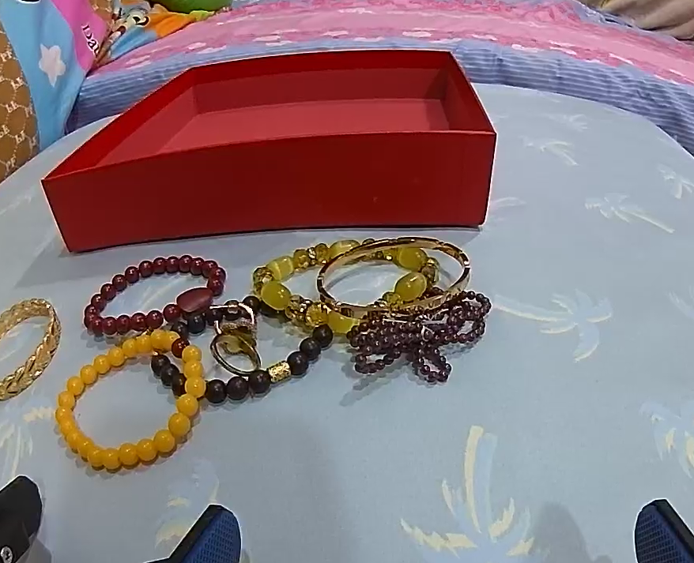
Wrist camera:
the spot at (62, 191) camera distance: 23 centimeters.
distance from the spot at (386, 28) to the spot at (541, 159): 43 centimeters.
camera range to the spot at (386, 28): 63 centimeters.
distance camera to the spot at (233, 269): 23 centimeters.
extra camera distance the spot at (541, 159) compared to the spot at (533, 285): 11 centimeters.
